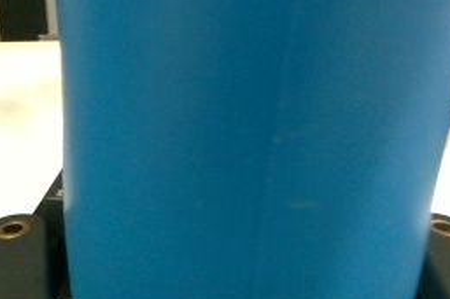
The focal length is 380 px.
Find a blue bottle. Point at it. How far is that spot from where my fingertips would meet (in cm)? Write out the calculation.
Where the fingertips would meet: pixel (201, 161), depth ~ 11.2 cm
Blue bottle: pixel (268, 48), depth ~ 4.2 cm
Forward = object depth - fingertip depth = 4.2 - 11.2 = -7.0 cm
Right of the fingertips ~ 0.2 cm
Down from the fingertips ~ -1.7 cm
Straight-line distance = sqrt(forward**2 + right**2 + down**2) = sqrt((-7.0)**2 + 0.2**2 + (-1.7)**2) = 7.2 cm
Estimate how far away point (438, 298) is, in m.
0.06
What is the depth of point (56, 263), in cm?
7.8
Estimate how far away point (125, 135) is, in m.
0.05
